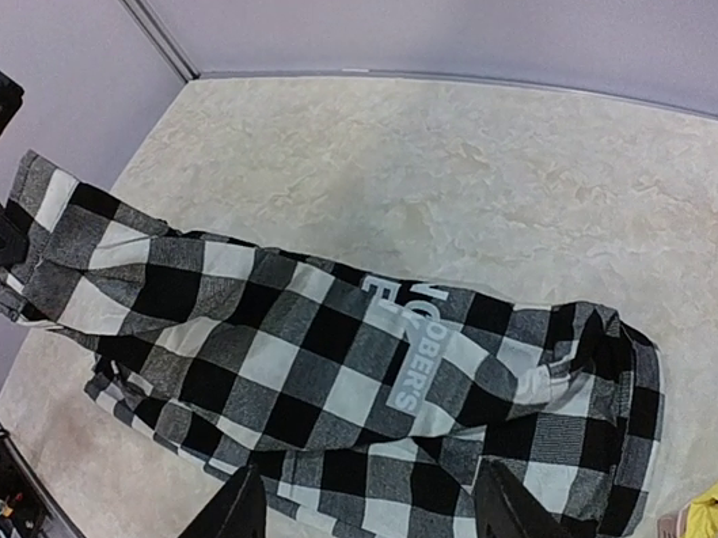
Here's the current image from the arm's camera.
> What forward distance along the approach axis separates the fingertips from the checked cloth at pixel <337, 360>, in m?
About 0.233 metres along the axis.
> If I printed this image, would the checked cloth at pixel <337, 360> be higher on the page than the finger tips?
Yes.
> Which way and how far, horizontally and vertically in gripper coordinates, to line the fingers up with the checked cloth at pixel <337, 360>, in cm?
It's 2.2 centimetres to the left and 14.7 centimetres down.
